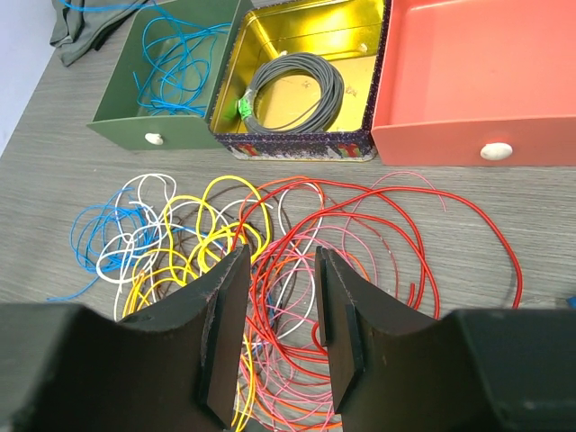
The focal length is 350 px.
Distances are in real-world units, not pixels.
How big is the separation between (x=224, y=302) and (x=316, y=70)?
355 mm

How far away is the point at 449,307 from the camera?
0.275 meters

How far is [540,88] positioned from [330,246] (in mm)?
228

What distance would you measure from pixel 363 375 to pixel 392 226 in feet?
0.856

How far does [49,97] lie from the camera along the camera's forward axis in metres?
0.631

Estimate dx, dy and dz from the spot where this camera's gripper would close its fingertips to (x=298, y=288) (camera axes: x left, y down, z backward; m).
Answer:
(-0.011, 0.050, -0.178)

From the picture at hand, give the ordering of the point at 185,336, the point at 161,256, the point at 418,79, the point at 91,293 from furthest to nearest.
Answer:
the point at 91,293 → the point at 161,256 → the point at 418,79 → the point at 185,336

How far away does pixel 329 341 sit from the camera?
11.5 cm

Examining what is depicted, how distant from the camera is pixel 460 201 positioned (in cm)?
29.9

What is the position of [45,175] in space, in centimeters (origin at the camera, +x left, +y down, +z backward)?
(38.6, -6.3, -55.2)

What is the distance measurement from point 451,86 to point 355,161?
0.375 feet

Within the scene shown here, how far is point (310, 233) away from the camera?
34.2 centimetres

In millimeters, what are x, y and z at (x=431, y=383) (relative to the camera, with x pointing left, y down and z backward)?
(-17, 20, -42)

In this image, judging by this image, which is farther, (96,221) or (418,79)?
(96,221)

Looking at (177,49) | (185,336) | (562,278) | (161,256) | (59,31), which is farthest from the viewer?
(59,31)

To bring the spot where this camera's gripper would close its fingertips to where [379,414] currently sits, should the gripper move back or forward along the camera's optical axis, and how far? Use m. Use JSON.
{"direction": "back", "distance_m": 0.086}

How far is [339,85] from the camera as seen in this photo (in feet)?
1.233

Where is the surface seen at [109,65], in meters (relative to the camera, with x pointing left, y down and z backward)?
(0.304, -0.254, -0.590)

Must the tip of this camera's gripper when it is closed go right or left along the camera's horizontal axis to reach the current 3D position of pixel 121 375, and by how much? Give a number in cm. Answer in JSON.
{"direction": "left", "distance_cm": 1.9}

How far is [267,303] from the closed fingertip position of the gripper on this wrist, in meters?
0.193

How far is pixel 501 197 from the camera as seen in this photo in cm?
28.8

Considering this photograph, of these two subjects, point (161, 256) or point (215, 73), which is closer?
point (161, 256)

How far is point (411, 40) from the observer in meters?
0.369

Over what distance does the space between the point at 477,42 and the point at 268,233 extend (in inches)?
10.88

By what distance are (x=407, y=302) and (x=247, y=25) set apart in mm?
351

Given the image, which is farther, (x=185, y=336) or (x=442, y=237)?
(x=442, y=237)

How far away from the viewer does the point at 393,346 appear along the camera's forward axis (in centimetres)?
4.5
